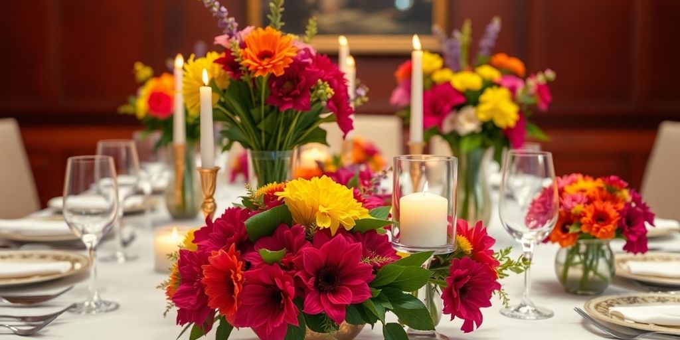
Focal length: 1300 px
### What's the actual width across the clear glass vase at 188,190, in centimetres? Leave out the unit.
6.1

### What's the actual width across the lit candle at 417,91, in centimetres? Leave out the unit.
1.8

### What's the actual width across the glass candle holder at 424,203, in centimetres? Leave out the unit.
7.4

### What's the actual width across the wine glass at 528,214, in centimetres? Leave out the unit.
7.5

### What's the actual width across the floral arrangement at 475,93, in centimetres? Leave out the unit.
27.2

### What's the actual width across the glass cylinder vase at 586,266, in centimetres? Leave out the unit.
7.9

